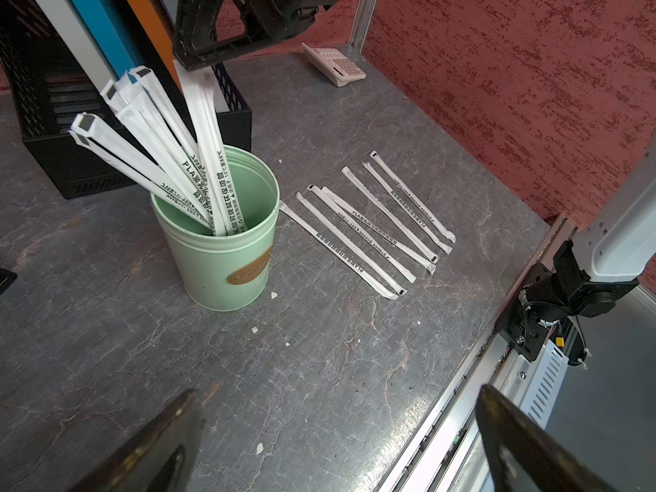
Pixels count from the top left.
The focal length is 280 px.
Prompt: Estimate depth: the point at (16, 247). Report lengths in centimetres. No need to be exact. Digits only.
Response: 33

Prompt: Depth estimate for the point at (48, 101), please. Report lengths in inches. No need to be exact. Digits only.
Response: 17

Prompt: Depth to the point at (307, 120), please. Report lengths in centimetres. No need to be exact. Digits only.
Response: 58

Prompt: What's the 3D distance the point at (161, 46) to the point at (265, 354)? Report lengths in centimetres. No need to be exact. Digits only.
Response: 35

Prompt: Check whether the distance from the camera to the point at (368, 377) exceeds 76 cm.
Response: No.

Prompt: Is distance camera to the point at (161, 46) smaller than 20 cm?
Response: No.

